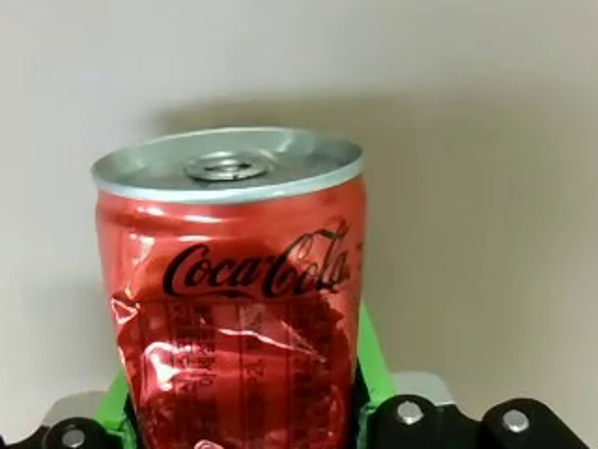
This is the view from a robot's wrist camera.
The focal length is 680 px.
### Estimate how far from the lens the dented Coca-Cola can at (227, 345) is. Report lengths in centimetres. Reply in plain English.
The distance from the camera to the dented Coca-Cola can at (227, 345) is 11.1 centimetres.

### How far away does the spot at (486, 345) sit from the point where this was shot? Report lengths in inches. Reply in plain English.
The spot at (486, 345) lies at roughly 6.4 inches from the camera.

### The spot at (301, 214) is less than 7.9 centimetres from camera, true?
nope

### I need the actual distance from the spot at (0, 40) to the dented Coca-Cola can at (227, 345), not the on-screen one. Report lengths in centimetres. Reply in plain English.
Measured in 3D, the distance from the spot at (0, 40) to the dented Coca-Cola can at (227, 345) is 8.8 centimetres.

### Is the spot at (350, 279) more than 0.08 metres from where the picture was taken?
yep

